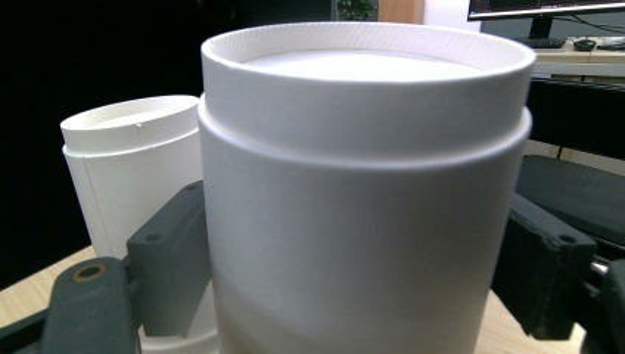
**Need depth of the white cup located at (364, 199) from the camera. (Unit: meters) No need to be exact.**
0.05

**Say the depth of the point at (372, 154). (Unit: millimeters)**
47

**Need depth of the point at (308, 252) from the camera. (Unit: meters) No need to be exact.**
0.05

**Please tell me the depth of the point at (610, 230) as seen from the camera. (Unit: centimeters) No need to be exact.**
76

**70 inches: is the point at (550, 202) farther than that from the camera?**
No

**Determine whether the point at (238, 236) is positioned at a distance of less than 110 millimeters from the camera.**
Yes

